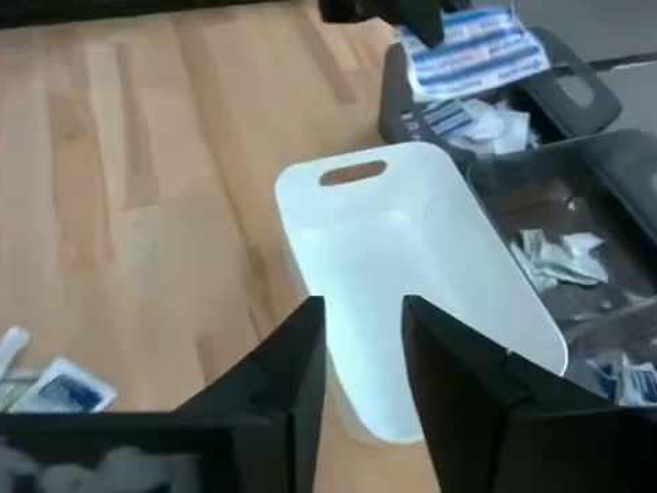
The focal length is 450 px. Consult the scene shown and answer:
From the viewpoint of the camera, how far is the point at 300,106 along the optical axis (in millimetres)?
471

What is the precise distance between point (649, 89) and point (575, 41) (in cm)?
41.8

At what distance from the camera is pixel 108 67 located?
1.544ft

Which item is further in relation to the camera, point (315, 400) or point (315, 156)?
point (315, 156)

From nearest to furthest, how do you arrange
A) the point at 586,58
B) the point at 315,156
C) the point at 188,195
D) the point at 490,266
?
the point at 490,266 < the point at 188,195 < the point at 315,156 < the point at 586,58

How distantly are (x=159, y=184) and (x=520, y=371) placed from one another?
15.12 inches

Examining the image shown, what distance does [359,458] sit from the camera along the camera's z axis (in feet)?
0.976

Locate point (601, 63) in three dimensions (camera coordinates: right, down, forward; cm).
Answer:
(131.7, -88.1, 210.7)

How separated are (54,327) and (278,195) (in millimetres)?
189

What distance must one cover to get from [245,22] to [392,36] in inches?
7.14

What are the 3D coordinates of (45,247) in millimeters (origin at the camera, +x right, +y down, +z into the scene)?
(-225, 1, 353)

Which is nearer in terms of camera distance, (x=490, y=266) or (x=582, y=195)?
(x=490, y=266)

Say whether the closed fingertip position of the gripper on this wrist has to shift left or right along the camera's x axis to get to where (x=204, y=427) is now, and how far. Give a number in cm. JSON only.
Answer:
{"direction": "left", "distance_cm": 2.1}

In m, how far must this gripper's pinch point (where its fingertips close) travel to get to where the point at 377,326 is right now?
0.242

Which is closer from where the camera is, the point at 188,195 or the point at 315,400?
the point at 315,400

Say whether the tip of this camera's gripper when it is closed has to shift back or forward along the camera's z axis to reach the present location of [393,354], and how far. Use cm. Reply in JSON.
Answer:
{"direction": "forward", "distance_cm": 22.5}

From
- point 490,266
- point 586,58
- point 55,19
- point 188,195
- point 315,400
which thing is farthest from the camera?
point 586,58

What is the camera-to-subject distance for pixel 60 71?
1.505 feet

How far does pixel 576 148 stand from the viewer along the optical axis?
0.377 meters

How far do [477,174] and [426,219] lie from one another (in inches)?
2.26

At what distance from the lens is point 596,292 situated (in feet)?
1.251

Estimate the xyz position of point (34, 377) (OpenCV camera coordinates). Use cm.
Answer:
(-19.8, 8.8, 30.0)

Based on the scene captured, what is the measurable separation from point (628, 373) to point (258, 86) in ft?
1.412

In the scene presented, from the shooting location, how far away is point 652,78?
82.07 inches

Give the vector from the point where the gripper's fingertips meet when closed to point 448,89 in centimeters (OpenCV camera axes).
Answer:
(6.7, -12.1, 18.1)

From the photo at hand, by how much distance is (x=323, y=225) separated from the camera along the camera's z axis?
38.2 cm

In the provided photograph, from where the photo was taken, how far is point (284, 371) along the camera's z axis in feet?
0.224
